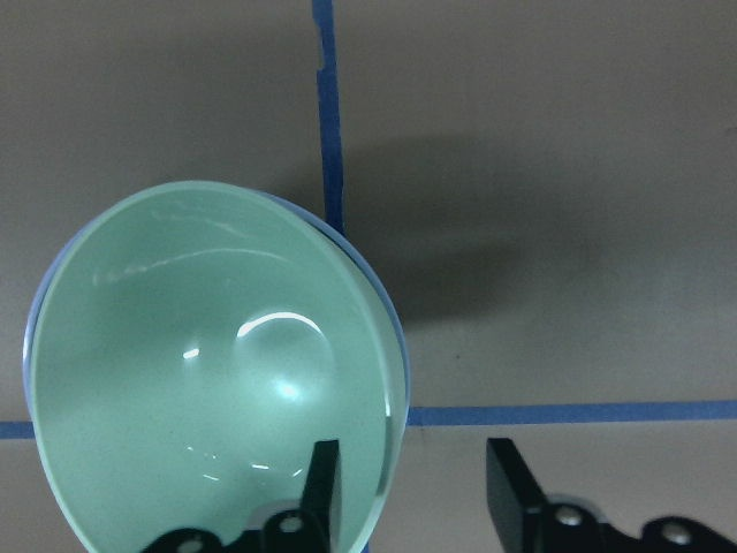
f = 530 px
Query: What distance is there between the spot at (192, 501) and the green bowl @ (207, 368) in cm? No need to be exact. Spell it out.
Result: six centimetres
Query: Let me know the depth of the spot at (220, 269). [cm] No need to be exact. Spell it out.
Result: twenty-five centimetres
Query: At what distance from the camera does the green bowl @ (207, 368) appear in cm? No need to be exact. Spell it out.
Result: twenty-six centimetres
